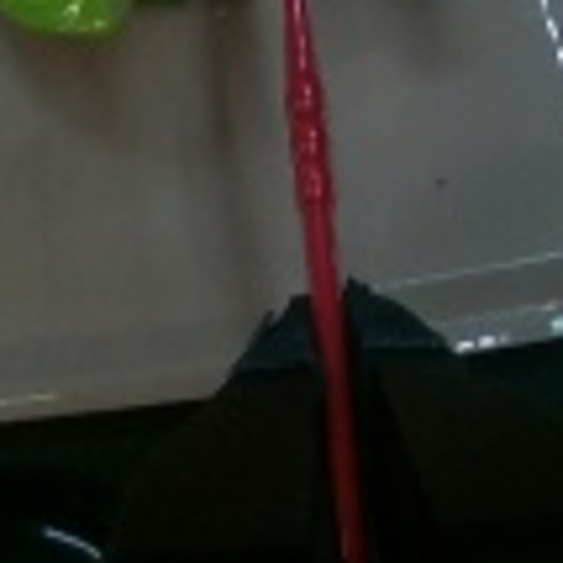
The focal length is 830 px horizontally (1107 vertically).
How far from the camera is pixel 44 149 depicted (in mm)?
206

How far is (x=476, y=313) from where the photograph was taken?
0.192 m

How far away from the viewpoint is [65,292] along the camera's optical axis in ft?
0.675

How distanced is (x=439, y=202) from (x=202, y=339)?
0.204 feet

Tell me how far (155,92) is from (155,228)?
2.5cm

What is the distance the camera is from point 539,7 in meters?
0.195

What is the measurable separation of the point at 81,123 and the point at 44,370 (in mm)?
46

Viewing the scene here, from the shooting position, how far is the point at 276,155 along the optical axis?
0.659 feet

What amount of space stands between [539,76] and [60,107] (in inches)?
4.62

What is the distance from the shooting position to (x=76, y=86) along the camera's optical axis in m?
0.205

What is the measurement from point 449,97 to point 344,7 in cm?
3.0

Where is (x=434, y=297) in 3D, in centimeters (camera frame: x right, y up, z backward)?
(3.6, -0.3, -19.6)

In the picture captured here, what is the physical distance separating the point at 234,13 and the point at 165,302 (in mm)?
56

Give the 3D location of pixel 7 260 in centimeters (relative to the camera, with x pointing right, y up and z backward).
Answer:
(-6.8, 0.4, -20.7)

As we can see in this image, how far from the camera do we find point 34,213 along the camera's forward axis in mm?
206

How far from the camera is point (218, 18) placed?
0.202 meters

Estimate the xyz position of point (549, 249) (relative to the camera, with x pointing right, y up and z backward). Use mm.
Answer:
(64, 6, -195)

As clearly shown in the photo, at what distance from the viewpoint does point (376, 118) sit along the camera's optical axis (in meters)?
0.198
